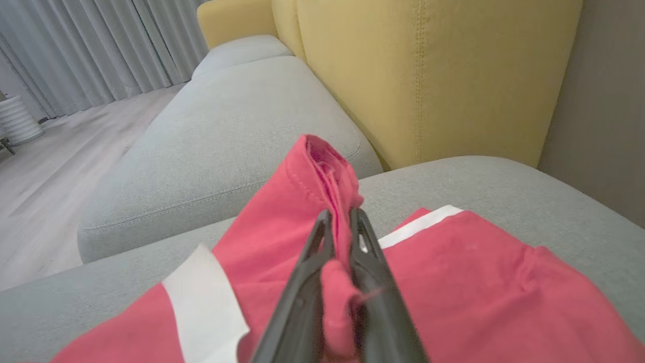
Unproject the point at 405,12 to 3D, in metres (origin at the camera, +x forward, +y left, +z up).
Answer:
(0.392, -0.116, 0.236)

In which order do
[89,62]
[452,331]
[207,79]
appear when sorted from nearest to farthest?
[452,331] < [207,79] < [89,62]

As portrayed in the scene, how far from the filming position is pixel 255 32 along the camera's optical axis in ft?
7.754

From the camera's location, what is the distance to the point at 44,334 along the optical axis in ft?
0.777

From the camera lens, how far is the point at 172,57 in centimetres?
308.9

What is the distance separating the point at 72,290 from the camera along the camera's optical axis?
28.7 cm

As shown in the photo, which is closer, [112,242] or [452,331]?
[452,331]

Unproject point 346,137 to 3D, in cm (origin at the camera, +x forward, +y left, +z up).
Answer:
(52.9, -4.6, 8.2)

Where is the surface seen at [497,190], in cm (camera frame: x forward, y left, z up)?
(29.9, -19.4, -1.0)

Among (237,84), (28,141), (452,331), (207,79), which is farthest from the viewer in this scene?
(28,141)

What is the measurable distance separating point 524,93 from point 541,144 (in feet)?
0.429

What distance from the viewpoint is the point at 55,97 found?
3016 mm

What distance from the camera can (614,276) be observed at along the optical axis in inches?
7.31

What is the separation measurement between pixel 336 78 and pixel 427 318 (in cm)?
77.5

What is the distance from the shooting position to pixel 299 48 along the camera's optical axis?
143.0cm

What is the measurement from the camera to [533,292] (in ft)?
0.510

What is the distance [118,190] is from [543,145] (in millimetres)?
789

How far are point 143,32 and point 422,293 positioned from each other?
144.75 inches

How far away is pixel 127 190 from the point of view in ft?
1.634

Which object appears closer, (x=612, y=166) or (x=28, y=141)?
(x=612, y=166)

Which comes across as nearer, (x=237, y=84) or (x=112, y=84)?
(x=237, y=84)

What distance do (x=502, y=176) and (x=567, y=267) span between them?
0.607ft

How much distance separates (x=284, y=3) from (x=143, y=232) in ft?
4.877
